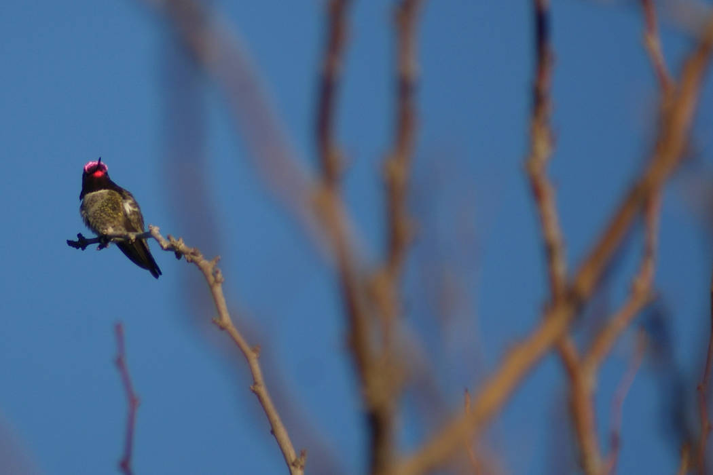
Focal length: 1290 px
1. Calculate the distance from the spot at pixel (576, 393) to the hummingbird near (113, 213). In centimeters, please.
About 48.2 centimeters.
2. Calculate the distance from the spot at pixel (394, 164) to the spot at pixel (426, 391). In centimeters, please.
About 9.0 centimeters.
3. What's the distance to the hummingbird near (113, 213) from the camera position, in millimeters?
766 millimeters.
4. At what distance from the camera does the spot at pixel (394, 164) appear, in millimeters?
It's 317 millimeters away.
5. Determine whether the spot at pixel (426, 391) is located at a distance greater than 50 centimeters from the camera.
No.
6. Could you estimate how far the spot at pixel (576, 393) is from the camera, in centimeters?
About 33.2 centimeters.
